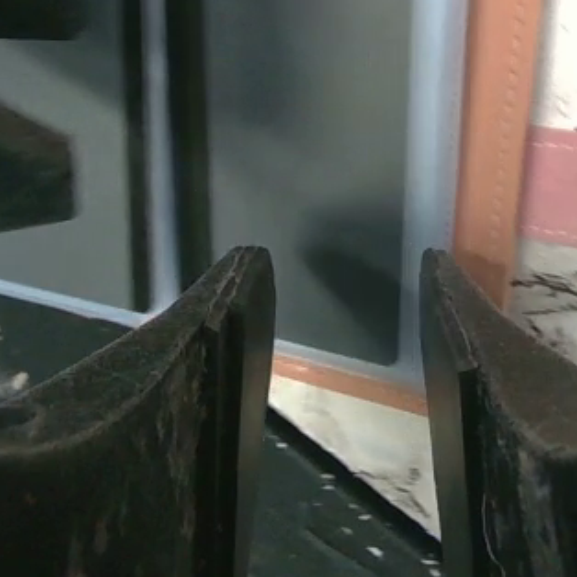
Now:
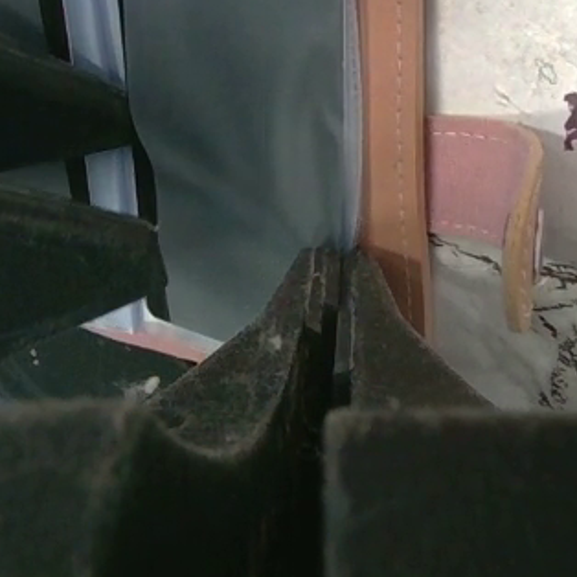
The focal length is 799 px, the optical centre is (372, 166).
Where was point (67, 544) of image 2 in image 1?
on the gripper
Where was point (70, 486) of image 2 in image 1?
on the gripper
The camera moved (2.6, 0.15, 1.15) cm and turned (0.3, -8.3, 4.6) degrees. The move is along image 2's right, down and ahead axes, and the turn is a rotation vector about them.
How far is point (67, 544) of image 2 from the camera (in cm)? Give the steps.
In image 1: it moves with the camera, so can't triangulate
Depth by eye: about 3.0 cm
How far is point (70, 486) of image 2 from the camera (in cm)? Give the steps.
In image 1: it moves with the camera, so can't triangulate
Depth by eye: about 3.1 cm
